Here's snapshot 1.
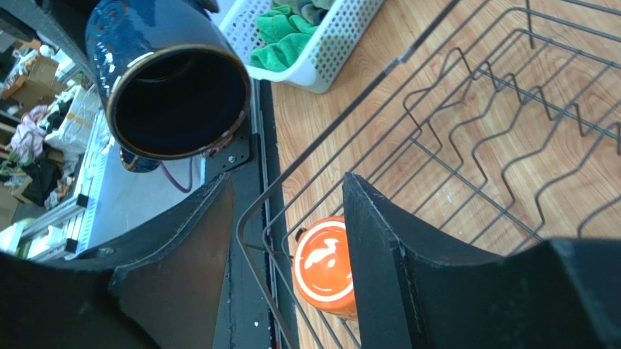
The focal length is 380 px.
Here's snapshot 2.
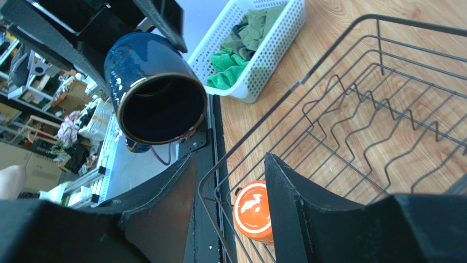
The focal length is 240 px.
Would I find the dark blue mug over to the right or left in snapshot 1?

left

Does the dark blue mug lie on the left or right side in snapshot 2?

left

